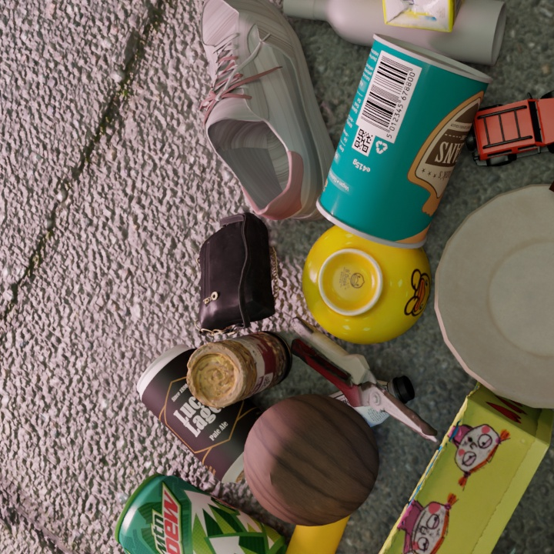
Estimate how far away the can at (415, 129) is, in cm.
57.8
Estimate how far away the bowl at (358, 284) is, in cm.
62.4
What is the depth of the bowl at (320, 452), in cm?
60.5
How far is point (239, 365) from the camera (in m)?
0.609
